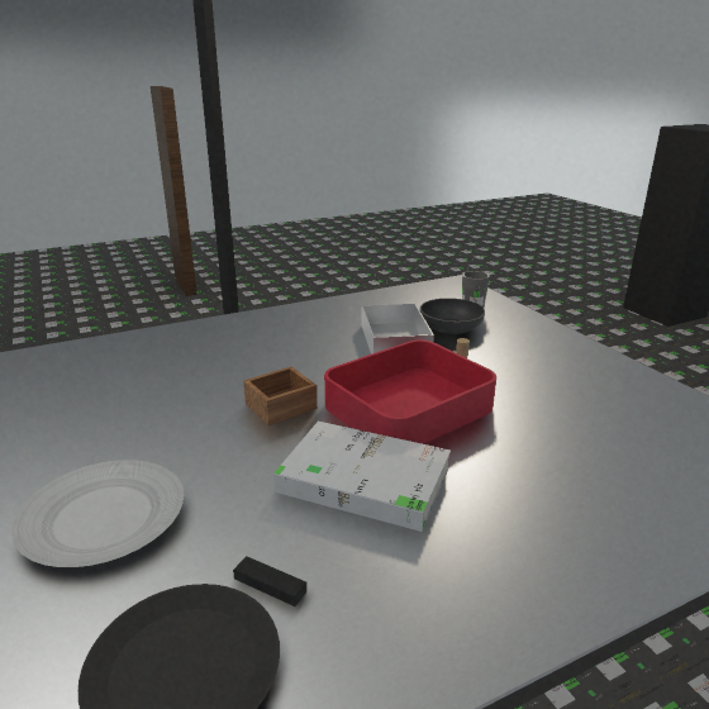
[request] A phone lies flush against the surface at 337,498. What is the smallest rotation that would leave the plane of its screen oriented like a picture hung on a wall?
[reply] About 1 degree.
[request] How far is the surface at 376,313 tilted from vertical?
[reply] About 0 degrees.
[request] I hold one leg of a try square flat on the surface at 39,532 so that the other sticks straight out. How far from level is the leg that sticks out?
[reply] About 70 degrees.
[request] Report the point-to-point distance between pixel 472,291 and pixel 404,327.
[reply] About 0.173 metres.
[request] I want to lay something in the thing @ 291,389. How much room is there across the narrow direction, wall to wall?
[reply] About 0.066 metres.
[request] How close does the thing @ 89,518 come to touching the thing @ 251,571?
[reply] About 0.105 metres.
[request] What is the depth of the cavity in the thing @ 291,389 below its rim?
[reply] About 0.036 metres.
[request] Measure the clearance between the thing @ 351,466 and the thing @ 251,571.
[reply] About 0.125 metres.
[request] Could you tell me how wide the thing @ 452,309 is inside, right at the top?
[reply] About 0.127 metres.
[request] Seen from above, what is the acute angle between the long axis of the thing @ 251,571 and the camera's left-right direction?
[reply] About 28 degrees.
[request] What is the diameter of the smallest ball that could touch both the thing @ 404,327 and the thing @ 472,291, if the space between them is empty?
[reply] About 0.123 metres.
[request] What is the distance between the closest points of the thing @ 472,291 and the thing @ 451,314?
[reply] About 0.011 metres.
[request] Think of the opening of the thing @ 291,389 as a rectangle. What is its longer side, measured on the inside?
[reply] About 0.075 metres.
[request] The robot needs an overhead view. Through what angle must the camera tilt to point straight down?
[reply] About 64 degrees.
